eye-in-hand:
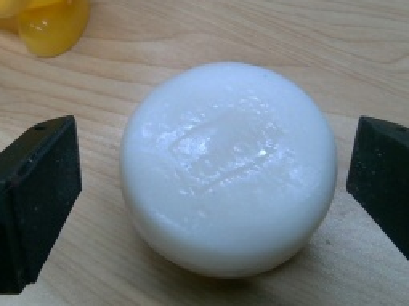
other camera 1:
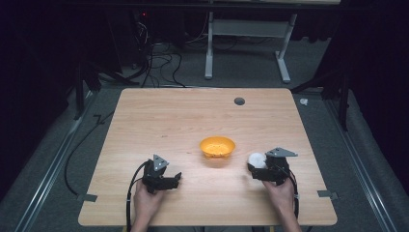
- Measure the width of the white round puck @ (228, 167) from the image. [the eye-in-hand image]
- 6.0 centimetres
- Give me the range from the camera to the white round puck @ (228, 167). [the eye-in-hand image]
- 9.7 centimetres
